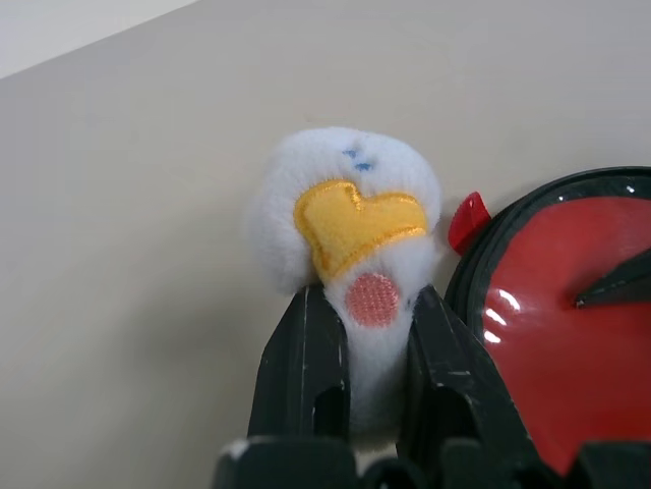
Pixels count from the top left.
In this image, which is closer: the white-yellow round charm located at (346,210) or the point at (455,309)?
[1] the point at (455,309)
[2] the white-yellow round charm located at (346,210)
[2] the white-yellow round charm located at (346,210)
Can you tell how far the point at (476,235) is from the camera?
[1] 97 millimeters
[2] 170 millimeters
[2] 170 millimeters
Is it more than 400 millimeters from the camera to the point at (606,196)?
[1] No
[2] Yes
[1] No
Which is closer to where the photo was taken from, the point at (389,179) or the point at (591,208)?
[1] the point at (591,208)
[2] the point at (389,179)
[2] the point at (389,179)
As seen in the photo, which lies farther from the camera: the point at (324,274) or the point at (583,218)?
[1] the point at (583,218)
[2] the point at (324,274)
[1] the point at (583,218)
